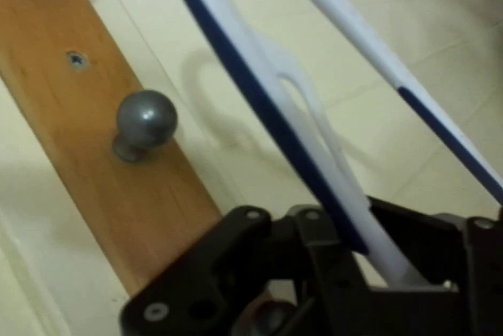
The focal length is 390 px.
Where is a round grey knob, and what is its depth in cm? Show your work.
Location: (148, 114)
Endpoints: (116, 123), (175, 130)
Span in pixels = √((175 − 116)² + (130 − 123)²) = 59 px
Real span ≈ 1.9 cm
Depth = focal length × real span / span in pixels = 390 × 1.9 / 59 = 12.6 cm
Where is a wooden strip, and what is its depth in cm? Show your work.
Location: (145, 205)
Endpoints: (33, 130), (132, 71)
Span in pixels = √((132 − 33)² + (130 − 71)²) = 115 px
Real span ≈ 4.5 cm
Depth = focal length × real span / span in pixels = 390 × 4.5 / 115 = 15.3 cm
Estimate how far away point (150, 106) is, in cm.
12.8
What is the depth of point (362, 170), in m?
0.300
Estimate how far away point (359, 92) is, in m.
0.351
